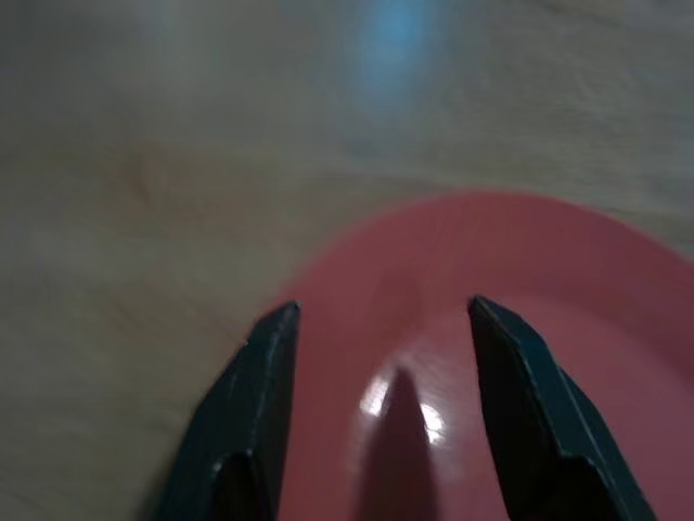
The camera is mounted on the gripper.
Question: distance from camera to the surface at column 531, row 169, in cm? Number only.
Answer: 18.3

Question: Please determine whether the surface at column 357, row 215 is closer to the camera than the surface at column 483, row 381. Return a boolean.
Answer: False

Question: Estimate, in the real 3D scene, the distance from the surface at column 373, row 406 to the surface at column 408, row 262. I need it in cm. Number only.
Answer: 4.5

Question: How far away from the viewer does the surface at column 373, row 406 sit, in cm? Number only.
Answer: 11.3

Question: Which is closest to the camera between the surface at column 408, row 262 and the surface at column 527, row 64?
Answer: surface at column 408, row 262

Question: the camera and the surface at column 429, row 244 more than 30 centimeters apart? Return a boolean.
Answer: False

